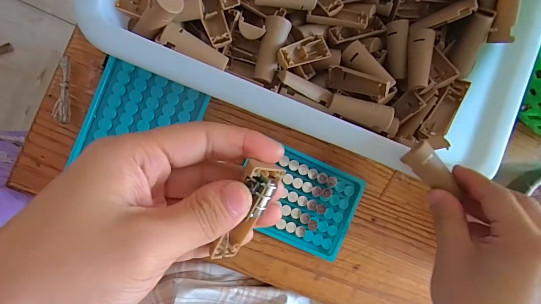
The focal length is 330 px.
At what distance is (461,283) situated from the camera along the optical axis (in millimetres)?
195

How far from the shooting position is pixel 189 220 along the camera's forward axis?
0.117 meters

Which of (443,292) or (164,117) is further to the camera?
(164,117)

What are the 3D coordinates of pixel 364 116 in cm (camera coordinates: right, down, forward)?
(7.6, -2.8, 27.2)

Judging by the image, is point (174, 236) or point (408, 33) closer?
point (174, 236)

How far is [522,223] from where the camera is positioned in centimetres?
19.2

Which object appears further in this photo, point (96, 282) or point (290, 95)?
point (290, 95)

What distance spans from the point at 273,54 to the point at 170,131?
0.500ft

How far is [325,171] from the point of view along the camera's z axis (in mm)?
355

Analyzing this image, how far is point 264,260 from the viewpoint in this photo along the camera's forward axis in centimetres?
34.7

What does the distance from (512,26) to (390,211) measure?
0.665 feet

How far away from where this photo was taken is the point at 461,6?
0.890ft

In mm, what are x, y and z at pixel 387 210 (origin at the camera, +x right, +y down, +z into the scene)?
(131, 67, 376)

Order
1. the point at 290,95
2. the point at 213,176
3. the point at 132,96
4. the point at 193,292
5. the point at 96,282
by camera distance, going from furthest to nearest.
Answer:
1. the point at 193,292
2. the point at 132,96
3. the point at 290,95
4. the point at 213,176
5. the point at 96,282

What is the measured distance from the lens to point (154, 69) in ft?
0.710

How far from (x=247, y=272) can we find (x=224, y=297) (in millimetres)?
42

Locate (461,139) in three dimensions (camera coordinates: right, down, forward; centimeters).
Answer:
(15.5, -1.0, 27.8)

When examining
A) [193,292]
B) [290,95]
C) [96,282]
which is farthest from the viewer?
[193,292]

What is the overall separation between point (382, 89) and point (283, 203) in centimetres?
15.0

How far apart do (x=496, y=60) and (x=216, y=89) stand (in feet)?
0.750

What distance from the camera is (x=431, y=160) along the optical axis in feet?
0.756

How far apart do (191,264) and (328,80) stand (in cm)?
24.7

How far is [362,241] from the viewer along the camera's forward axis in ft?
1.214
